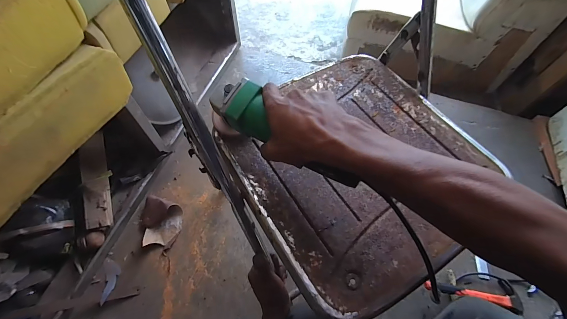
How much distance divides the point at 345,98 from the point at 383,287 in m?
0.32

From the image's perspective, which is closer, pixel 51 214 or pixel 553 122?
pixel 51 214

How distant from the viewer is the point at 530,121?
987mm

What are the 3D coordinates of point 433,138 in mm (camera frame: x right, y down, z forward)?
(252, -36, 438)

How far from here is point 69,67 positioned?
432 mm

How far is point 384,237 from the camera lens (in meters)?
0.35

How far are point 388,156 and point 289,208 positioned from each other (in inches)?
6.81

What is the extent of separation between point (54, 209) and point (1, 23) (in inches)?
18.98

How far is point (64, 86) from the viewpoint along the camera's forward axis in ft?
1.41

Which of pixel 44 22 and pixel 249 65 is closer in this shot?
pixel 44 22

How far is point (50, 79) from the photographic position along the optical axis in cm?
41.4

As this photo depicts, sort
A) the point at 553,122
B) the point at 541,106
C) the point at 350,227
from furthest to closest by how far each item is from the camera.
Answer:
the point at 541,106 → the point at 553,122 → the point at 350,227

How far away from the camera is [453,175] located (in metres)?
0.23

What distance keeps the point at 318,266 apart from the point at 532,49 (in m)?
1.29

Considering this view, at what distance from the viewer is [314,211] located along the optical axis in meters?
0.37

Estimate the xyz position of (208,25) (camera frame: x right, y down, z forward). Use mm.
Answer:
(-295, -528, 1031)

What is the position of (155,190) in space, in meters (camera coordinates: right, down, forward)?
(-0.399, 0.098, 0.817)

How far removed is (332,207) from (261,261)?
0.17 metres

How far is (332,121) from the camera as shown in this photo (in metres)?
0.27

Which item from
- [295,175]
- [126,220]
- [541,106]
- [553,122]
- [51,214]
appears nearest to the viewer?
[295,175]

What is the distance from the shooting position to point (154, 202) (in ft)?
2.52

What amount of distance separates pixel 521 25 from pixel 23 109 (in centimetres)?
144.3
